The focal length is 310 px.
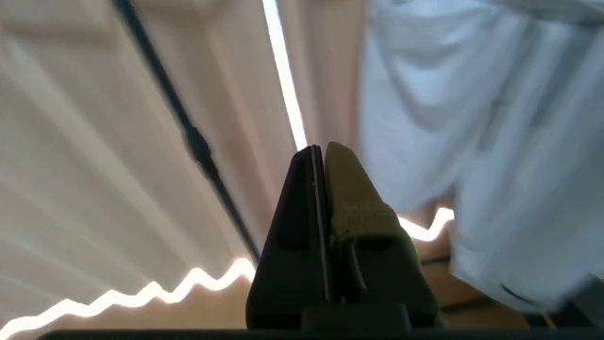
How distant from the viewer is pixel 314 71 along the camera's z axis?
58.2cm

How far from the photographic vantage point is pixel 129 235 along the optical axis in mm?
955

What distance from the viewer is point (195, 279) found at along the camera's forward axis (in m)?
1.25

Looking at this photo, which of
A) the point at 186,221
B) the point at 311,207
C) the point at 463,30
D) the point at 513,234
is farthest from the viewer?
the point at 186,221

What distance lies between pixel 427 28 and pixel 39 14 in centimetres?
57.4

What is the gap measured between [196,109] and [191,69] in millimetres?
83

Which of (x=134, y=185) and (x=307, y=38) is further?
(x=134, y=185)

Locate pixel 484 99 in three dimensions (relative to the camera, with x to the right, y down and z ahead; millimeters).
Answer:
(288, -108, 466)

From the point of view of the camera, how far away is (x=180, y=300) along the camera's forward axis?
3.979 ft

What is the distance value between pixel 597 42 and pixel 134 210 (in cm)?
99.8

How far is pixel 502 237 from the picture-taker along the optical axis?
64.2cm

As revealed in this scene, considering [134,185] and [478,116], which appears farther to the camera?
[134,185]

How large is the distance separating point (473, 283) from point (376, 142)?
1.638 ft

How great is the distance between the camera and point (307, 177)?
4.21 inches

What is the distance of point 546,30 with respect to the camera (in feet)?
1.18

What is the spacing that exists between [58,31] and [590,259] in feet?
3.11

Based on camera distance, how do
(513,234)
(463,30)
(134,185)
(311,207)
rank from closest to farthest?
(311,207), (463,30), (513,234), (134,185)

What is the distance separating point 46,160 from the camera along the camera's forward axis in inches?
27.09

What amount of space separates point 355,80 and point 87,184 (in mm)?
688

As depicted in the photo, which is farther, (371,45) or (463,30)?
(371,45)

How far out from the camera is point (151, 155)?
0.72 metres

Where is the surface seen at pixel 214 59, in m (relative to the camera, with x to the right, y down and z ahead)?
(-0.156, -0.218, 0.607)

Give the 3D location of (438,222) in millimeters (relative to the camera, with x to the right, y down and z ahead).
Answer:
(539, 194, 1158)
